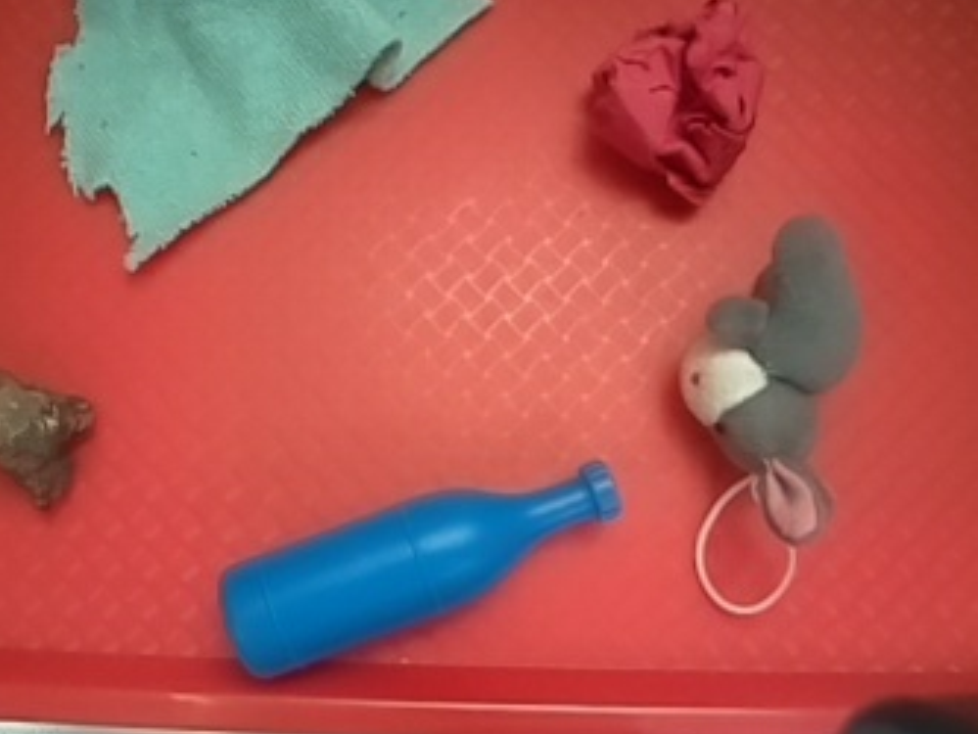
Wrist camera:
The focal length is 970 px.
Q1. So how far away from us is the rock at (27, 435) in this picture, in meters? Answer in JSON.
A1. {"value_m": 0.253}

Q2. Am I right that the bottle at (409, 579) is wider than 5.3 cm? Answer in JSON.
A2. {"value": false}

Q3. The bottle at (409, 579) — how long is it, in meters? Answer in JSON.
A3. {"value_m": 0.109}

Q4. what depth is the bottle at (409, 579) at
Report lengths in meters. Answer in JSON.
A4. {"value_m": 0.250}

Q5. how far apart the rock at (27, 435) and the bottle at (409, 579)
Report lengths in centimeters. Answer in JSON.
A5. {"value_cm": 10.8}

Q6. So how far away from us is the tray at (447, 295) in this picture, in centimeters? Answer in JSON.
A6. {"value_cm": 28.5}

